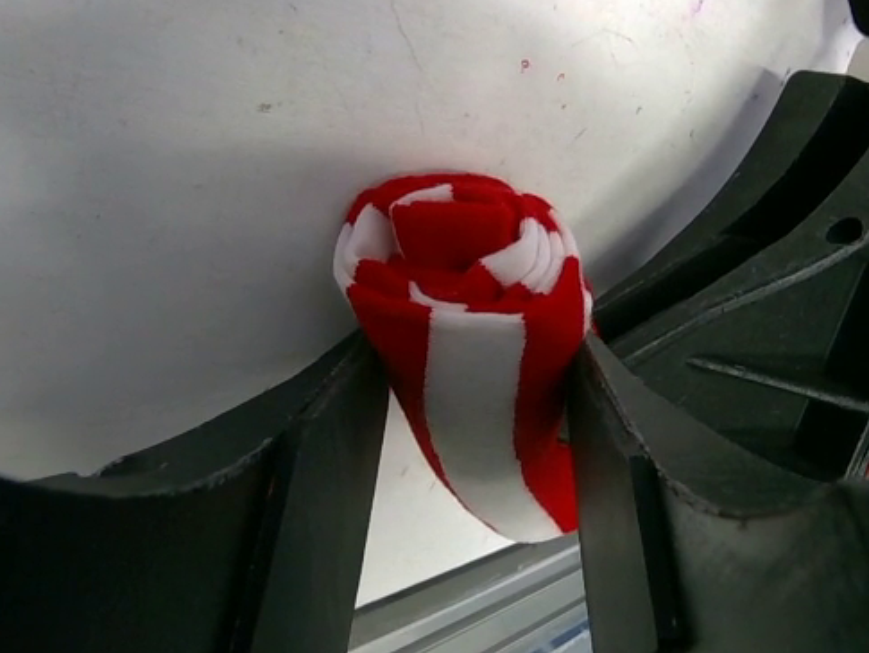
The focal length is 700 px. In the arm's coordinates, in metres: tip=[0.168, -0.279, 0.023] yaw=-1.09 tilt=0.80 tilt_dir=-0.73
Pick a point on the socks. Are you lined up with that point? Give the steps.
Socks: pixel (461, 287)
Going straight down, the gripper lands at: (476, 339)
Offset right in the picture ≈ -0.010 m
Offset up in the picture ≈ 0.024 m
Picture right, in the arm's axes = (cos(yaw), sin(yaw)) = (cos(-1.09), sin(-1.09)) = (0.462, -0.887)
Picture up, in the arm's axes = (-sin(yaw), cos(yaw)) = (0.887, 0.462)
Move = offset right × picture right + offset up × picture up = -0.010 × (0.462, -0.887) + 0.024 × (0.887, 0.462) = (0.017, 0.020) m
Goal = tip + move = (0.168, -0.279) + (0.017, 0.020) = (0.185, -0.259) m
Distance to move = √(0.017² + 0.020²) = 0.026 m
Lined up (within 0.02 m)? 0.026 ≥ 0.02, so no
